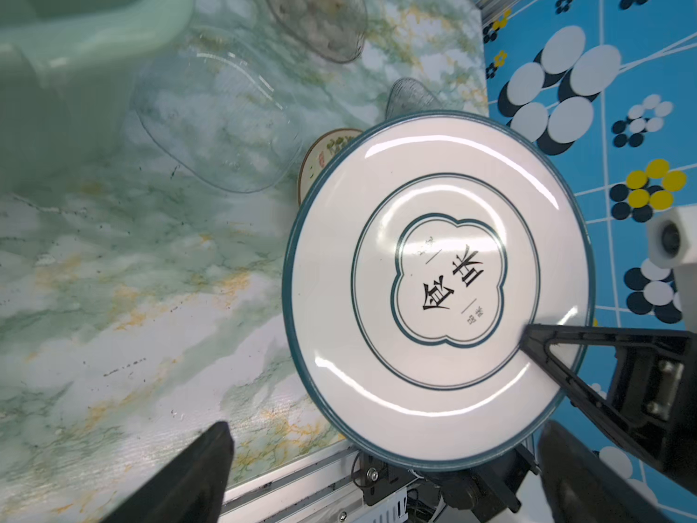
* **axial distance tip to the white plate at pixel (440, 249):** 10.4 centimeters.
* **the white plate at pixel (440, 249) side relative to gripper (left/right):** Right.
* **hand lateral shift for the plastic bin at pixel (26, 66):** 12.3 centimeters left.
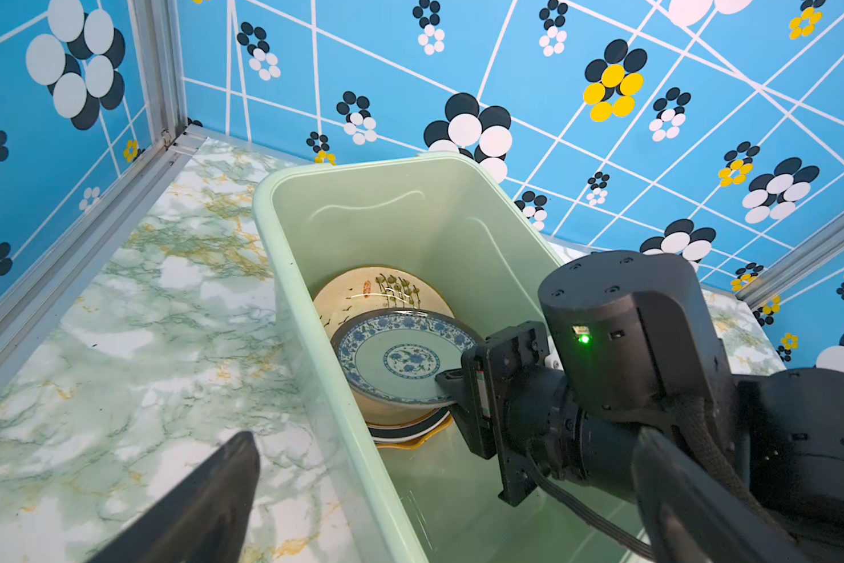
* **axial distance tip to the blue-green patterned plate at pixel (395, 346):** 23.7 centimeters.
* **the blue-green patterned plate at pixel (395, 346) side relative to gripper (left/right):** Left.
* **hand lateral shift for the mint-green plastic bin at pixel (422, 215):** 1.9 centimeters left.
